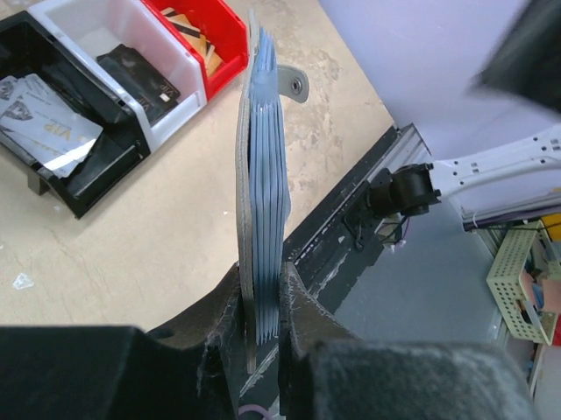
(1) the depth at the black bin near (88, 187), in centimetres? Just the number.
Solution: 37.2
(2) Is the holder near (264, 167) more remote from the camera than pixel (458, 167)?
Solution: No
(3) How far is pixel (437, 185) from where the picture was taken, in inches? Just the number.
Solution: 22.0
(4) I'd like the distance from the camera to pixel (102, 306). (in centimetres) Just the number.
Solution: 39.1
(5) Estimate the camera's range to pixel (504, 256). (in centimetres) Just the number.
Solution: 92.8
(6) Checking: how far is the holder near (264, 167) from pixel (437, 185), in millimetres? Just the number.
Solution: 519
